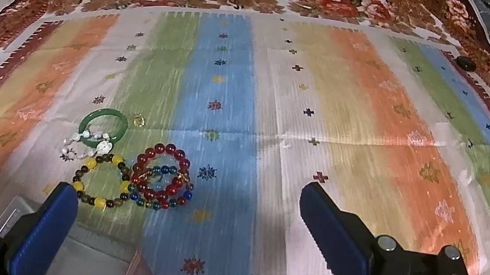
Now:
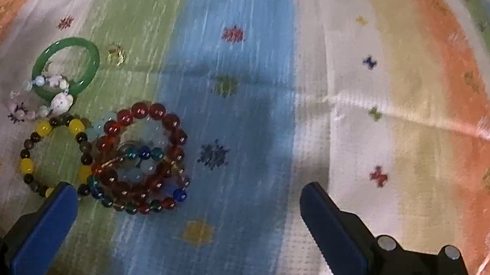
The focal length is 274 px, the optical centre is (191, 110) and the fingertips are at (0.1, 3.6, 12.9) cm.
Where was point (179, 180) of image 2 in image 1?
[186, 186]
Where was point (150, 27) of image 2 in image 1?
[160, 102]
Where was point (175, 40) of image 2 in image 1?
[178, 109]
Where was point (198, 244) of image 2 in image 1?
[202, 222]
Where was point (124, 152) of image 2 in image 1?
[152, 169]
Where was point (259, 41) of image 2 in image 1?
[232, 107]
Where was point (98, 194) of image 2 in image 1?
[134, 197]
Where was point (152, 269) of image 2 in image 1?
[172, 241]
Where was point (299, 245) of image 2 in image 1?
[268, 215]
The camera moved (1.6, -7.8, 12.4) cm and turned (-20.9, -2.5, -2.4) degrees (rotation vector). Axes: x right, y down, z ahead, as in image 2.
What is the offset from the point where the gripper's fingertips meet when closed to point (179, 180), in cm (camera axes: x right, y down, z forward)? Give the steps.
Same point in image 1: (186, 186)
Lens distortion: small
Without the rotation = (186, 186) rotated by (20.9, 2.5, 2.4) degrees = (197, 84)
Parallax in y = 84 - 180 = -96 px
Pixels from centre = 84 - 110 = -26 px
Depth = (focal length * move down - pixels from centre * move ahead) / parallax = (274 * (-7.8) - (-26) * 12.4) / (-96) = (-2137.2 - (-322.4)) / (-96) = -1814.8 / (-96) = 18.9 cm
Right of the camera ≈ -0.9 cm
Down from the camera ≈ 5.0 cm
From the fingertips = (right, down, depth) - fingertips = (-0.9, 5.0, 18.9) - (0.1, 3.6, 12.9) = (-1.0, 1.4, 6.0) cm
Would closing now pinch that exact spot? no
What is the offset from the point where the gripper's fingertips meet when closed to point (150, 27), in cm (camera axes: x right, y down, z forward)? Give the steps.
Same point in image 1: (160, 102)
Lens distortion: too large to triangulate
Depth ≈ 26.4 cm
Right of the camera ≈ -4.1 cm
Down from the camera ≈ -8.3 cm
From the fingertips = (right, down, depth) - fingertips = (-4.1, -8.3, 26.4) - (0.1, 3.6, 12.9) = (-4.2, -11.9, 13.5) cm
Would closing now pinch that exact spot? no
